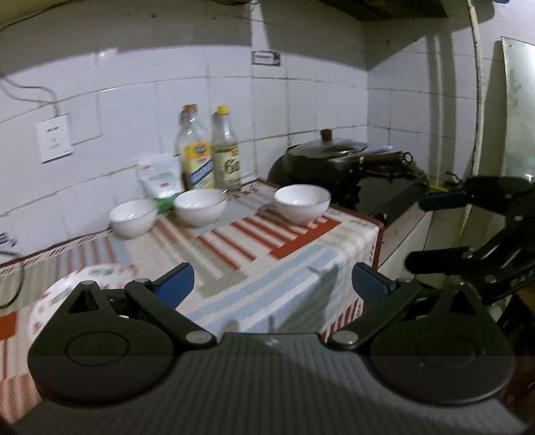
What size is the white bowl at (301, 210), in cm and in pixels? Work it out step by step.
Actual size ≈ 10.9 cm
Edge pixels: (275, 204), (329, 204)
Apparent size = 329 - 275 = 54 px
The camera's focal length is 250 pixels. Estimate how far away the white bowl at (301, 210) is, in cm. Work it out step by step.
Distance = focal length * actual size / apparent size = 250 * 10.9 / 54 = 50.5 cm
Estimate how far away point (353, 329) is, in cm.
6.3
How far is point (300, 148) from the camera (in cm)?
74.2
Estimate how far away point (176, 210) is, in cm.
49.6
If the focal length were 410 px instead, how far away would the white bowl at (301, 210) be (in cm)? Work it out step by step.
Distance = focal length * actual size / apparent size = 410 * 10.9 / 54 = 82.8 cm
